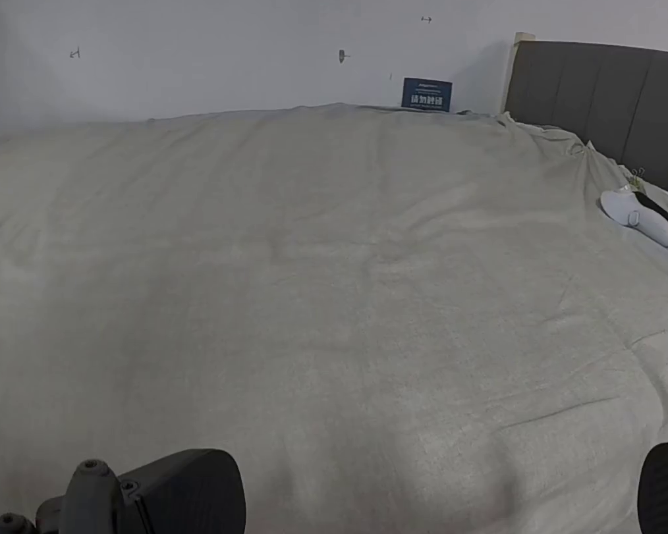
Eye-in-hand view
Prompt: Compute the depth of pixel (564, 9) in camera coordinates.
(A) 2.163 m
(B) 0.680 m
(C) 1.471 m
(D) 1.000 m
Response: (D) 1.000 m

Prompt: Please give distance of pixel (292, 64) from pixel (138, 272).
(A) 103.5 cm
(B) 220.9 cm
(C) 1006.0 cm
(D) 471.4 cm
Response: (A) 103.5 cm

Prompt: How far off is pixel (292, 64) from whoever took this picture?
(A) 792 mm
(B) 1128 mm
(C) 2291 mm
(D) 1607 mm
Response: (B) 1128 mm

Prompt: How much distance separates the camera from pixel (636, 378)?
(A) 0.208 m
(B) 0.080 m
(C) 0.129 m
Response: (A) 0.208 m

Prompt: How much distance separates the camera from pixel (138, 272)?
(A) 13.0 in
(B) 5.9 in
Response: (A) 13.0 in

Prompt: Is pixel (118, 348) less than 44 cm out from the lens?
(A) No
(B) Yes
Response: (B) Yes

